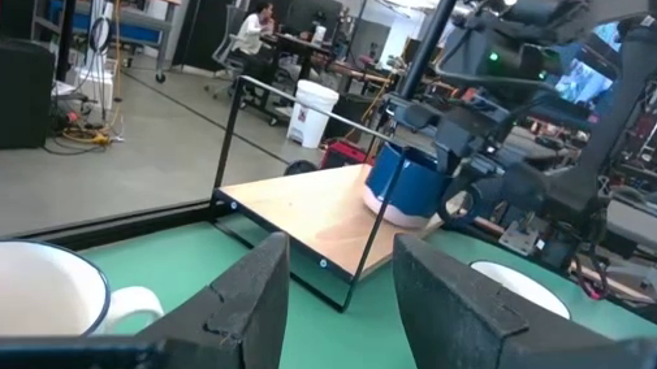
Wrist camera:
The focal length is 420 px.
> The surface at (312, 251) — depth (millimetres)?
421 mm.
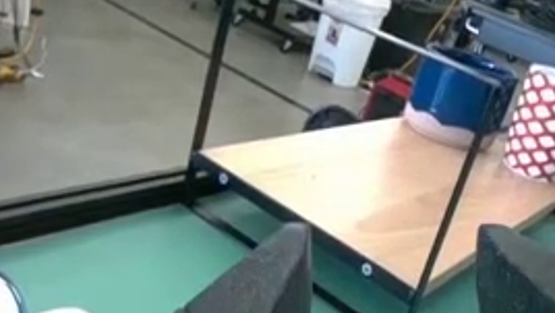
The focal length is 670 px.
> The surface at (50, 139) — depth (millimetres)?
2272 mm.
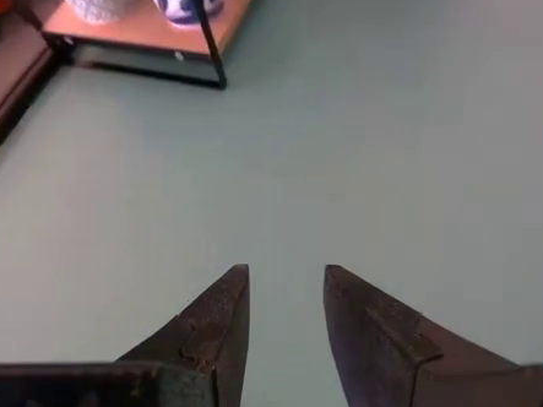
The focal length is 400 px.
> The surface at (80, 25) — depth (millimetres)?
381 mm.
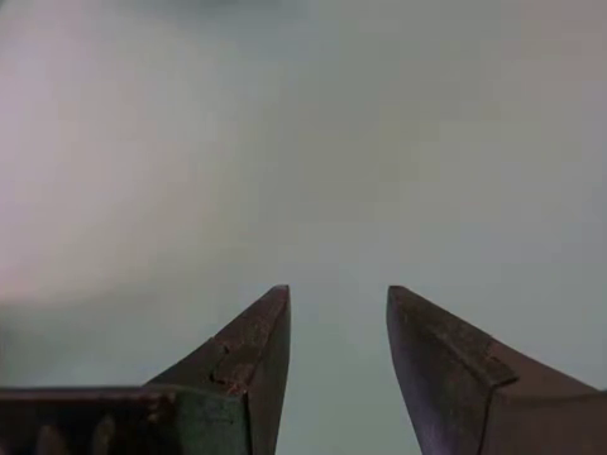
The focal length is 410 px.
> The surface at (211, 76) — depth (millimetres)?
260 mm.
